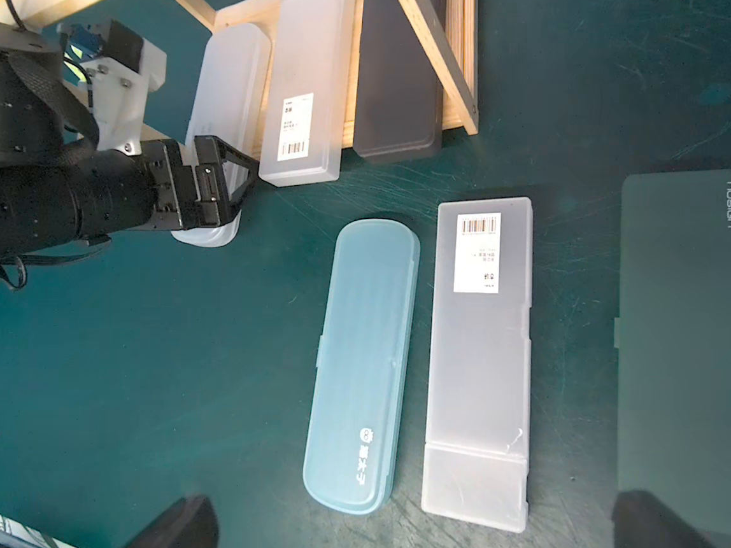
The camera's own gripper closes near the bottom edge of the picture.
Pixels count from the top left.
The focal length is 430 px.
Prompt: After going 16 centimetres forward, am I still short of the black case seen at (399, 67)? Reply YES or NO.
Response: YES

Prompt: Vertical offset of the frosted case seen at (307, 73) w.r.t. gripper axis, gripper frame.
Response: 7.3 centimetres up

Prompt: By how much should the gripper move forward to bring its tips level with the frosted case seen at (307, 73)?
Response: Approx. 36.2 centimetres

